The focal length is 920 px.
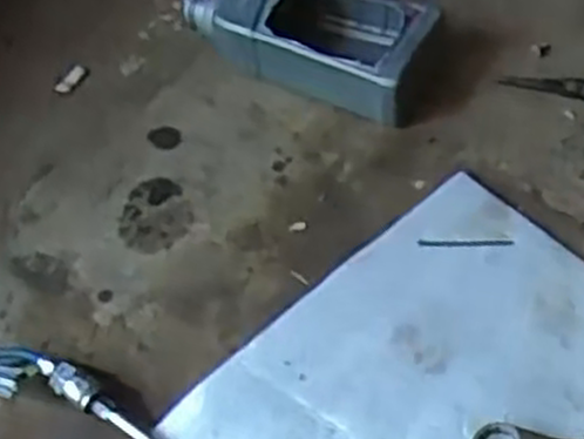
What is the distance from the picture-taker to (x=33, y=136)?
805mm

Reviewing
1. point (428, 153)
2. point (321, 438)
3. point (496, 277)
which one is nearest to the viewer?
point (321, 438)

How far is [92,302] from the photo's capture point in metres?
0.70

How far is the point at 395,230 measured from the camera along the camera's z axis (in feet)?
2.27

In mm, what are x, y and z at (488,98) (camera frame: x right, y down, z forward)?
(169, -104, 782)

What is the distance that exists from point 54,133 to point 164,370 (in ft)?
0.82

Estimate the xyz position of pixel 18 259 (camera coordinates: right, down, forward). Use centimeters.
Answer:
(-20.6, 3.2, 72.9)

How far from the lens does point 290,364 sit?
640 mm

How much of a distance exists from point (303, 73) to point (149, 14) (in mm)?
179

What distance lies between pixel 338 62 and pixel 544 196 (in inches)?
7.89

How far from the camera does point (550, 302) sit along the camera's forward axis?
66.1cm

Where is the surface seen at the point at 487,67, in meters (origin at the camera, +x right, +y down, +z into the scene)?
(0.170, -0.133, 0.796)

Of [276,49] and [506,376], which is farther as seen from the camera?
[276,49]

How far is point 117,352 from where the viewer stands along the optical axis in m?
0.67

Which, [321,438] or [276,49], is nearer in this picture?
[321,438]

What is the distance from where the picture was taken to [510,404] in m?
0.62

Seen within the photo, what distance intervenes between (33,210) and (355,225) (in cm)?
25.3

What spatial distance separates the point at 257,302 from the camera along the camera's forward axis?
68.9cm

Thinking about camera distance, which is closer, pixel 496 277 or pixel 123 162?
pixel 496 277

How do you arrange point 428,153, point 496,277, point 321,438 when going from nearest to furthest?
1. point 321,438
2. point 496,277
3. point 428,153

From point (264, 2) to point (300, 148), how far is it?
12.7cm

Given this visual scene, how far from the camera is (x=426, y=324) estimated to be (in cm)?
65.1

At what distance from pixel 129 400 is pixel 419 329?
0.680ft
